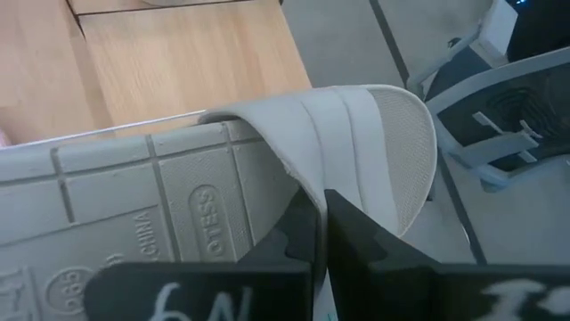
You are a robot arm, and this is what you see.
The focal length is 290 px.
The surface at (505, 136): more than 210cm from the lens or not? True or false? False
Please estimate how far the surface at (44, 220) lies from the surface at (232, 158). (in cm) Around 5.9cm
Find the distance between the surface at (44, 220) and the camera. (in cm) Around 8.4cm
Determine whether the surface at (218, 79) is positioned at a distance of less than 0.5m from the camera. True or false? True
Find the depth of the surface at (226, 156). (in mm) Around 105mm
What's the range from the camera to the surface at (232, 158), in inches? Around 4.2in
